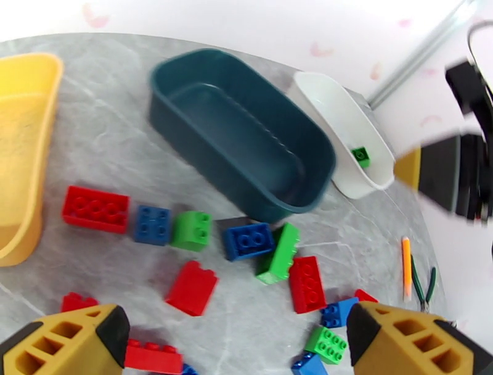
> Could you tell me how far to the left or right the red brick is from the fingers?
4.1 cm left
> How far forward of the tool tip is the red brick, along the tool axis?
About 8.9 cm
